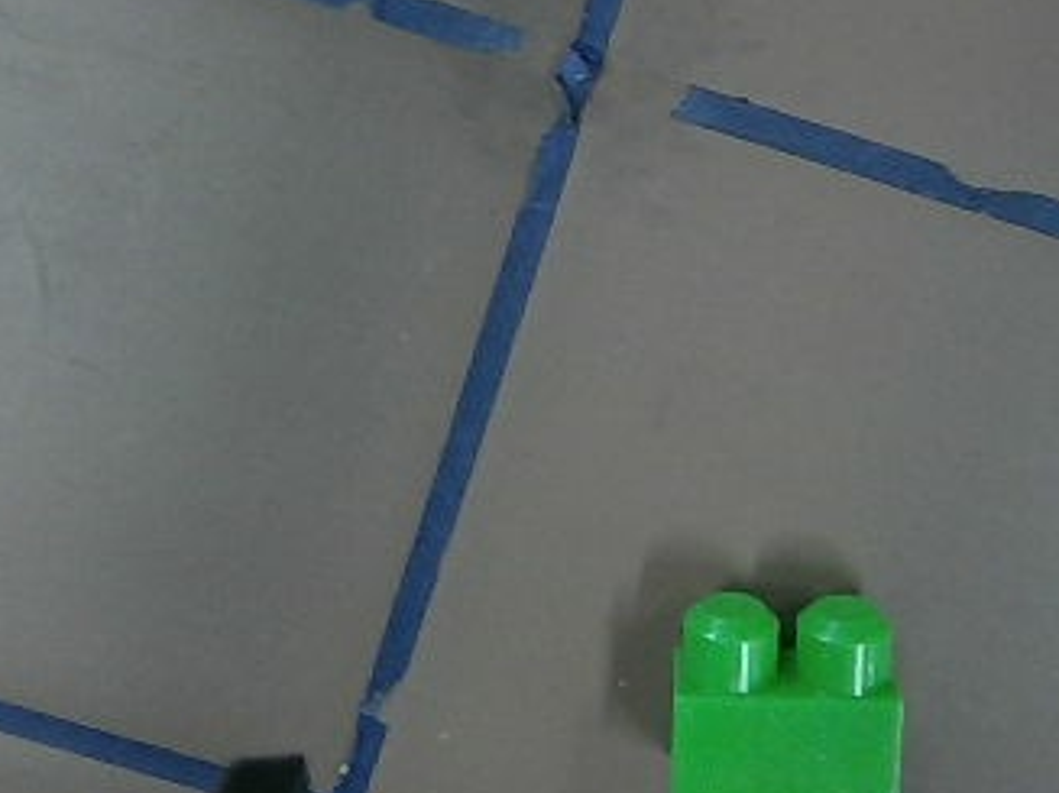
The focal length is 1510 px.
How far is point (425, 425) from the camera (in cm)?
42.9
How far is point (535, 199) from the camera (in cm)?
41.3
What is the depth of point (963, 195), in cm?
41.0
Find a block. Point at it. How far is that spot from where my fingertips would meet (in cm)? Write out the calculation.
Where the fingertips would meet: at (761, 788), depth: about 16.0 cm
Block: at (785, 733), depth: about 41.1 cm
Ahead = object depth - fingertip depth = 41.1 - 16.0 = 25.1 cm
Right of the fingertips: about 2.5 cm
Down from the fingertips: about 7.5 cm
Total distance = sqrt(ahead^2 + right^2 + down^2) = sqrt(25.1^2 + 2.5^2 + 7.5^2) = 26.3 cm
